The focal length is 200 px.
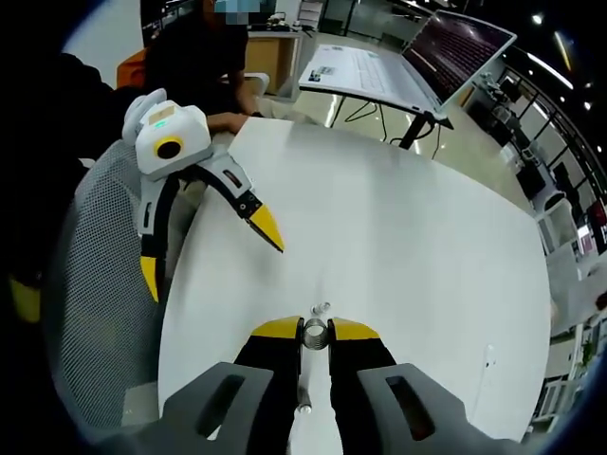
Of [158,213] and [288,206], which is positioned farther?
[288,206]

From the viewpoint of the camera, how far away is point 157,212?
156mm

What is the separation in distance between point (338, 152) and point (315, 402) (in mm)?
424

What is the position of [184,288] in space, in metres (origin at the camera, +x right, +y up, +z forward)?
(-0.175, -0.079, 0.230)

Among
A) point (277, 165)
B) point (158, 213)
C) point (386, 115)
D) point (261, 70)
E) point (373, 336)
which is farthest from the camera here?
point (386, 115)

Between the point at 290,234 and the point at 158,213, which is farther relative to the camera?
the point at 290,234

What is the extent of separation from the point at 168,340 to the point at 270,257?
0.646 feet

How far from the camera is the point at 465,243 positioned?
32.9cm

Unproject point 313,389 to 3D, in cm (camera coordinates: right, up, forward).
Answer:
(0.3, -20.1, 19.9)

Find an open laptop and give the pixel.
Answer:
(455, 47)

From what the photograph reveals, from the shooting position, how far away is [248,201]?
0.614 feet

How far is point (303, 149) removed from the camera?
0.366 meters

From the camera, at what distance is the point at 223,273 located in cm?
24.9

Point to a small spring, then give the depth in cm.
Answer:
(315, 334), 11.3 cm

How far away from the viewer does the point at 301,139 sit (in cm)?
37.7

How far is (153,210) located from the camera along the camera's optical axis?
15.2 cm

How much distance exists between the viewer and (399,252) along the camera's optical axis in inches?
11.72

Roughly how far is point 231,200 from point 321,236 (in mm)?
145

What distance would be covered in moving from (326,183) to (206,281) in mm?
244
